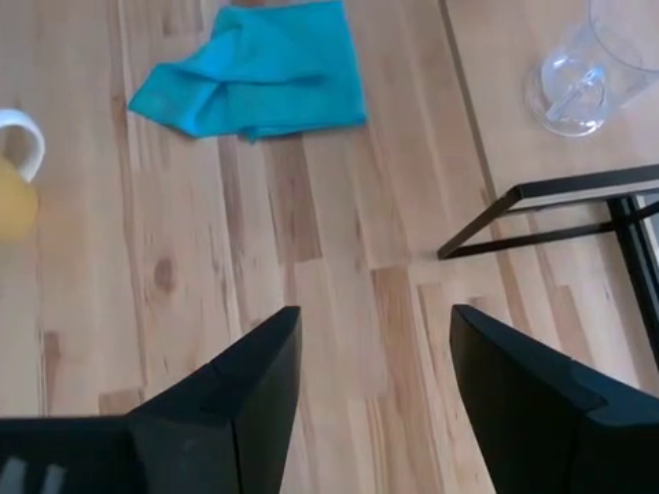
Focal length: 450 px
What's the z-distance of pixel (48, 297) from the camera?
~41.7 centimetres
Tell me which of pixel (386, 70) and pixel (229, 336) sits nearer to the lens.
pixel (229, 336)
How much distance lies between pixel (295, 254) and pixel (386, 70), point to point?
~23.2 centimetres
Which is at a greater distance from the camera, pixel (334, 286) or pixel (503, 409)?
pixel (334, 286)
